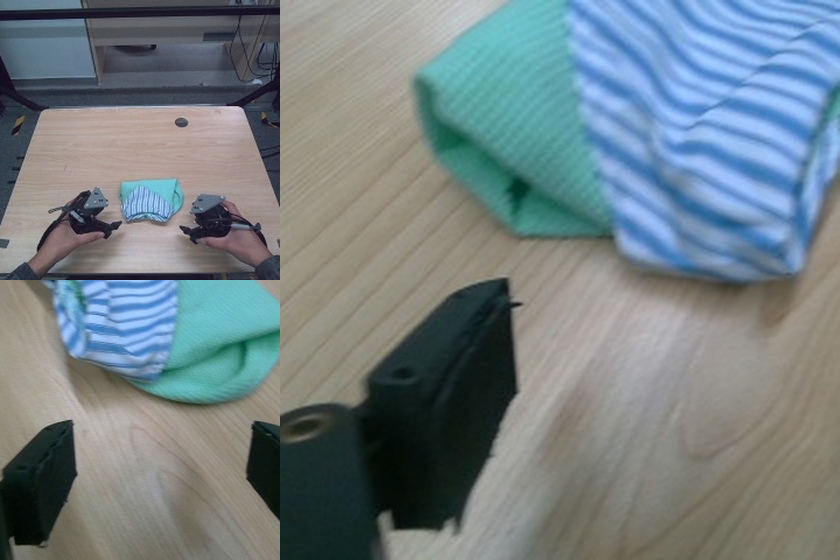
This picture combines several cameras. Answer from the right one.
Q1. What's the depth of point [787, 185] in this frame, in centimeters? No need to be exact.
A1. Approximately 12 cm.

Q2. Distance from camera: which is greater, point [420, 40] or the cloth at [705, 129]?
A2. Point [420, 40] sits farther back.

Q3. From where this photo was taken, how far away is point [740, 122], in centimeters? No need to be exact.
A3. It's roughly 13 cm from the lens.

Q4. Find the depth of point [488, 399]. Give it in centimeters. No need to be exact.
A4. That's 9 cm.

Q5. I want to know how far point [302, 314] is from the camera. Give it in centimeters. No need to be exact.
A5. 16 cm from the camera.

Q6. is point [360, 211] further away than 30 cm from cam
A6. No

